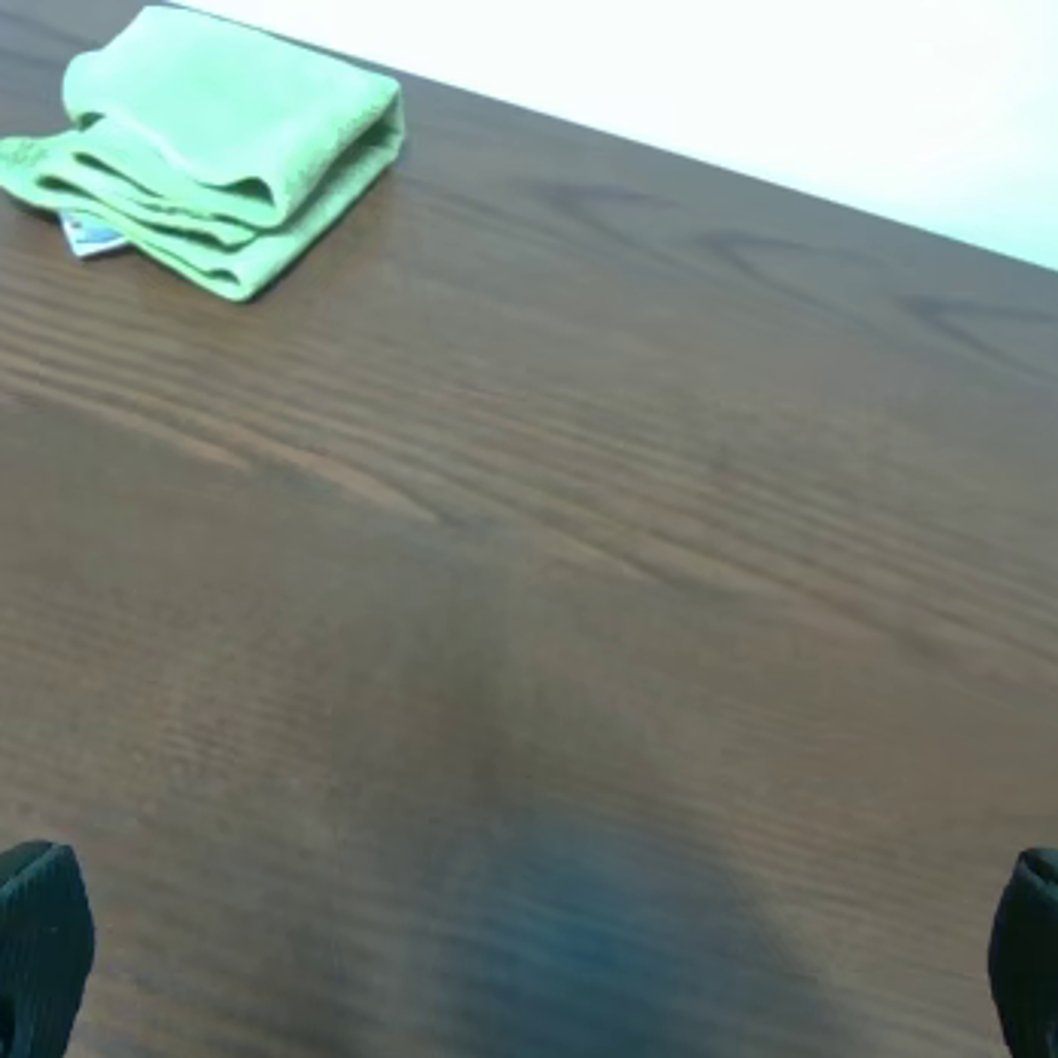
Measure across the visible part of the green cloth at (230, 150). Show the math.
Real span ≈ 12.4 cm
Edge pixels: (66, 73), (347, 206)
Span in pixels = √((347 − 66)² + (206 − 73)²) = 311 px
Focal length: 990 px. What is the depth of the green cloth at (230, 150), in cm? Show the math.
Distance = focal length × real span / span in pixels = 990 × 12.4 / 311 = 39.5 cm
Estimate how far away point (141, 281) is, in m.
0.37
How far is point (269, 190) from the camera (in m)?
0.38
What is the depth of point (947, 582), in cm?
35.9
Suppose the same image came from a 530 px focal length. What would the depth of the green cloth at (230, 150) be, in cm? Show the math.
Distance = focal length × real span / span in pixels = 530 × 12.4 / 311 = 21.1 cm
